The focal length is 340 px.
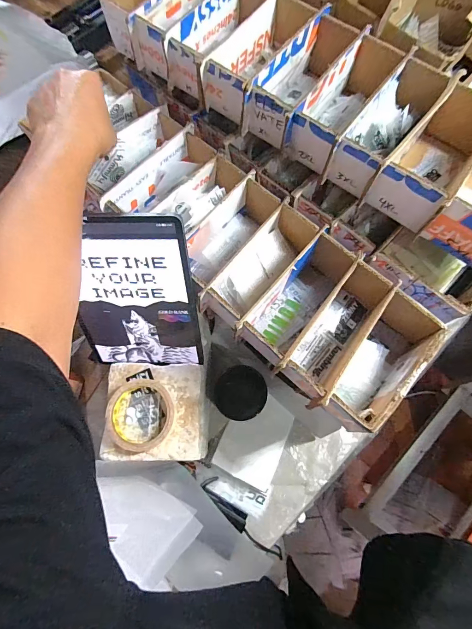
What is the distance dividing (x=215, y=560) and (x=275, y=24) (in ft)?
2.699

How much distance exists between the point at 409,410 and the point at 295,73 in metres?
1.196

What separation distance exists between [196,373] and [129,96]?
0.428 metres

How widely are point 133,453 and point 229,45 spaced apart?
1.856ft

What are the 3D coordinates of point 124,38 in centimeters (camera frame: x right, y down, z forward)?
(-16.5, -40.8, 50.7)

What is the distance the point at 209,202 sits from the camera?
0.453 meters

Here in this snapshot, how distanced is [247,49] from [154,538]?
669 mm

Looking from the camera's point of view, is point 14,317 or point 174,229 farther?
point 174,229

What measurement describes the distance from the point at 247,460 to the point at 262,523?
0.096 meters

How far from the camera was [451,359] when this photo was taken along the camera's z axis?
1.161m

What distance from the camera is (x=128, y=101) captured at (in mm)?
519

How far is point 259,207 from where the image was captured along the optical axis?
48.9cm

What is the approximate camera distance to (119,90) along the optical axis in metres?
0.531

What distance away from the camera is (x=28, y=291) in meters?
0.237

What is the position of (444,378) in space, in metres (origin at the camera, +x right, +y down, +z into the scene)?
(0.726, 0.222, 1.195)

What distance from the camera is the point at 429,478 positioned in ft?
3.972

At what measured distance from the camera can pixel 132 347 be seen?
0.501m

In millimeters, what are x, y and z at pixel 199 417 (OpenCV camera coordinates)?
(-52, 147, 490)

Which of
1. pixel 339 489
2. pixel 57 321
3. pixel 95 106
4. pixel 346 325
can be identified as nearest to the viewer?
pixel 57 321

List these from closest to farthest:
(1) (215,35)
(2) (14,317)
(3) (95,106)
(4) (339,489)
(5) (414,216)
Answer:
(2) (14,317) → (3) (95,106) → (5) (414,216) → (1) (215,35) → (4) (339,489)

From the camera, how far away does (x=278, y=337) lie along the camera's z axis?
45.2 centimetres

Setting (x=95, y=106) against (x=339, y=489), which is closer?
(x=95, y=106)

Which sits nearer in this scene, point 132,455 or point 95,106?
point 95,106
